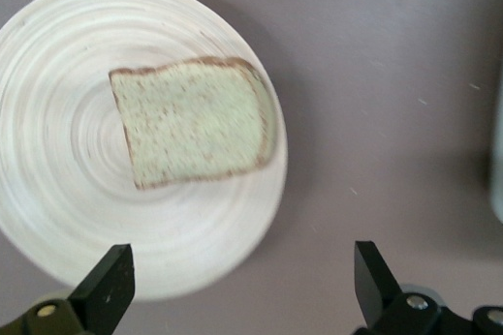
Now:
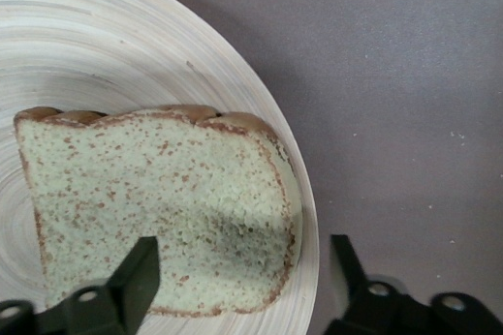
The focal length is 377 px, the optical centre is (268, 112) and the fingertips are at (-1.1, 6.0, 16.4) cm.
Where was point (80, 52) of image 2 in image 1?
[141, 33]
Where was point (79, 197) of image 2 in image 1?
[148, 116]
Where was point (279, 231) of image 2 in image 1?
[257, 119]
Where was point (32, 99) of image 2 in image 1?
[116, 64]
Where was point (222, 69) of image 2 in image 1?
[220, 33]
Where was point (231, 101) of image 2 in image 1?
[227, 51]
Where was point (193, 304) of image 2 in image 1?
[216, 171]
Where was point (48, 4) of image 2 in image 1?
[122, 7]
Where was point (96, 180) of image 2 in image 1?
[156, 105]
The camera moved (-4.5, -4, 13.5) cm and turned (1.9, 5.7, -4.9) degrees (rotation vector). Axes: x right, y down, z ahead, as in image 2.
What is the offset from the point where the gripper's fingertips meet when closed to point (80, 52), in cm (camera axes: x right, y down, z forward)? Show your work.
Match in image 1: (141, 33)
Lens distortion: small
Corrected for the turn = (141, 33) rotated by (-1.9, -5.7, 4.9) degrees = (106, 31)
Parallax in x = 106 - 80 = 26 px
Pixels from centre = 106 - 268 = -162 px
Depth = (focal length * move right - pixels from centre * move ahead) / parallax = (377 * (-4.5) - (-162) * 13.5) / 26 = (-1696.5 - (-2187)) / 26 = 490.5 / 26 = 18.9 cm
Right of the camera = (x - centre x) * depth / focal length = (80 - 268) * 18.9 / 377 = -9.4 cm
Down from the camera = (y - centre y) * depth / focal length = (52 - 112) * 18.9 / 377 = -3.0 cm
Offset = (right, down, depth) - fingertips = (-9.4, -3.0, 18.9) - (-1.1, 6.0, 16.4) = (-8.3, -9.0, 2.5) cm
Between the fingers? no
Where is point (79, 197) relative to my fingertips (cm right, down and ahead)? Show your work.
Match in image 1: (148, 116)
Lens distortion: small
Corrected for the turn = (148, 116) rotated by (-1.9, -5.7, 4.9) degrees = (105, 117)
Parallax in y = 117 - 197 = -80 px
Pixels from centre = 117 - 112 = 5 px
Depth = (focal length * move down - pixels from centre * move ahead) / parallax = (377 * (-4) - 5 * 13.5) / (-80) = (-1508 - 67.5) / (-80) = -1575.5 / (-80) = 19.7 cm
Right of the camera = (x - centre x) * depth / focal length = (79 - 268) * 19.7 / 377 = -9.9 cm
Down from the camera = (y - centre y) * depth / focal length = (197 - 112) * 19.7 / 377 = 4.4 cm
Offset = (right, down, depth) - fingertips = (-9.9, 4.4, 19.7) - (-1.1, 6.0, 16.4) = (-8.8, -1.6, 3.3) cm
Between the fingers? no
